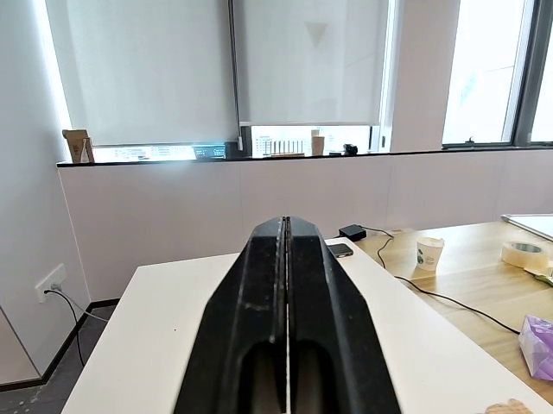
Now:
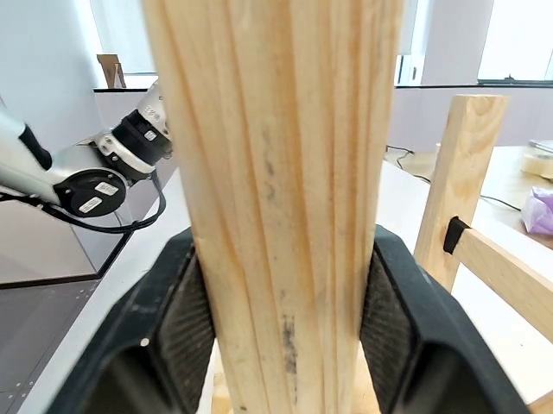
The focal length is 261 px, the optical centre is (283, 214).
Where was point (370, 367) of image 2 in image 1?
out of view
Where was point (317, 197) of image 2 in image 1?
out of view
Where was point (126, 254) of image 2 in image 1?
out of view
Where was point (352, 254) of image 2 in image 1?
out of view
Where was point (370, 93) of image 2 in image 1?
out of view
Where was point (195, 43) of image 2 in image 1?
out of view
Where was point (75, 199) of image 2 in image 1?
out of view
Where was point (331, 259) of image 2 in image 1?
out of view
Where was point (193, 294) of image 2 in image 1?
on the gripper
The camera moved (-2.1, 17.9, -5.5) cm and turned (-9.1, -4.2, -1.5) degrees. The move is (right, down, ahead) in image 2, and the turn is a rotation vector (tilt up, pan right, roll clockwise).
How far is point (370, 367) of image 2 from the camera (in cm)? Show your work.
Same point in image 1: out of view, so can't triangulate
Depth by eye ≈ 6.9 cm
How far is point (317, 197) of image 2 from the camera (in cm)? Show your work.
Same point in image 1: out of view, so can't triangulate
Depth by eye ≈ 5.9 cm
